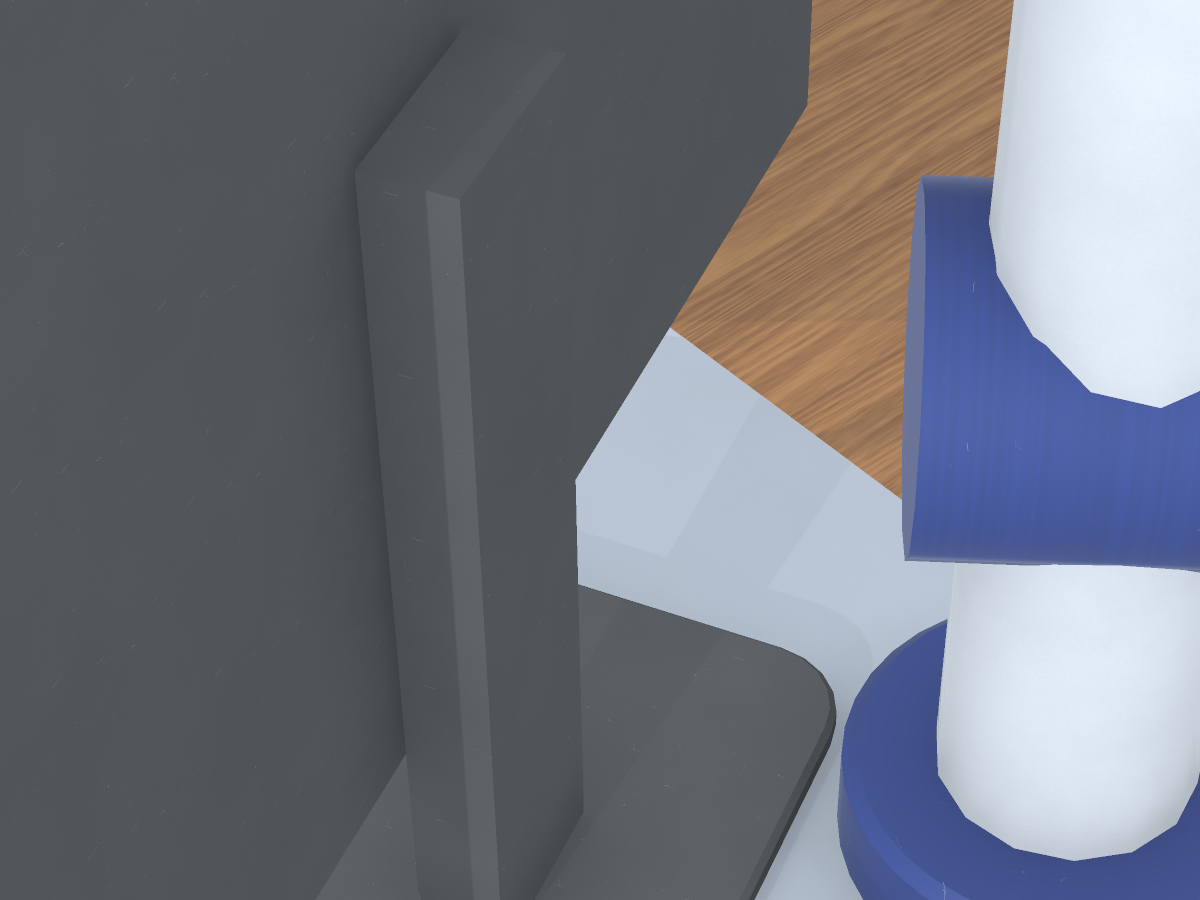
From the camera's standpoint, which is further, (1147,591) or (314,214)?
(1147,591)

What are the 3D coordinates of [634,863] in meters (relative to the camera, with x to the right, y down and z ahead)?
(0.010, 0.117, 0.851)

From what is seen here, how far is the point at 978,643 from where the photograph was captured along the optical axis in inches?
30.86

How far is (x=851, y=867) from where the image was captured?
850 millimetres

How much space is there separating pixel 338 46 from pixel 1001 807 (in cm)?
30.9

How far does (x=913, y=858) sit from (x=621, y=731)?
10.7 cm

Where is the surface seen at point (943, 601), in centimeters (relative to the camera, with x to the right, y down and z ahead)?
(10.7, 4.7, 93.4)

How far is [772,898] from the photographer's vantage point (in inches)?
33.61

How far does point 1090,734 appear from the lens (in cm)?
78.1

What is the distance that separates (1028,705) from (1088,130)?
0.193 m

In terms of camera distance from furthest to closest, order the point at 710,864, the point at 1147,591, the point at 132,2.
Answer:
the point at 710,864, the point at 1147,591, the point at 132,2

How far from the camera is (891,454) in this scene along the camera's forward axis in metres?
2.260

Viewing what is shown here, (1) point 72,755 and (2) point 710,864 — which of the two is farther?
(2) point 710,864

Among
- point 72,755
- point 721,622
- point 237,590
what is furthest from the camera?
point 721,622

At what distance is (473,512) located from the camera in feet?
2.317

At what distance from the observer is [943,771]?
2.741 feet

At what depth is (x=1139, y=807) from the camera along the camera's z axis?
80.6 centimetres

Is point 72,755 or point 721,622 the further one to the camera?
point 721,622

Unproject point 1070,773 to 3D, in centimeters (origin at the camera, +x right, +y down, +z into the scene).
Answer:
(12.4, 8.5, 79.4)

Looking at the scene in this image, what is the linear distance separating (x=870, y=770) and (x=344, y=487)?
214 millimetres

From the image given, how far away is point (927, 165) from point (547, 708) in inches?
68.93

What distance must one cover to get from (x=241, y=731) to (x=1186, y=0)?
0.858 feet

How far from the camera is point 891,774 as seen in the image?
2.757ft
